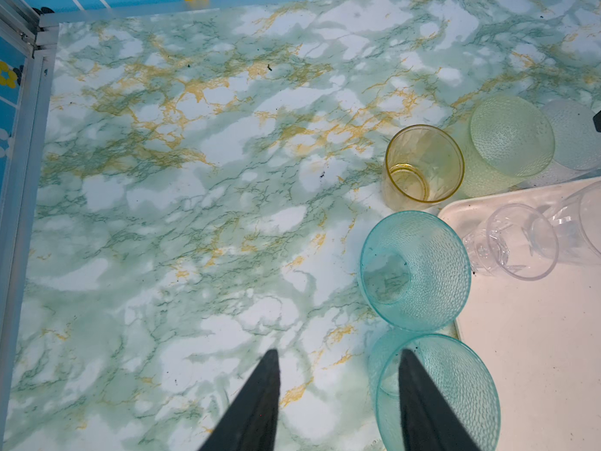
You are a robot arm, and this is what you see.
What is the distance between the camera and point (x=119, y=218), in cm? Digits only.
35.0

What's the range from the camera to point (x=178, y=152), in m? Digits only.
0.360

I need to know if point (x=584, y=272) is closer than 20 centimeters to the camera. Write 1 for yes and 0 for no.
0

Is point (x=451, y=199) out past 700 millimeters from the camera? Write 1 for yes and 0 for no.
0

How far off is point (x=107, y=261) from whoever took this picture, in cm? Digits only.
34.2

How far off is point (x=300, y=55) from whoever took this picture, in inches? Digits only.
14.7

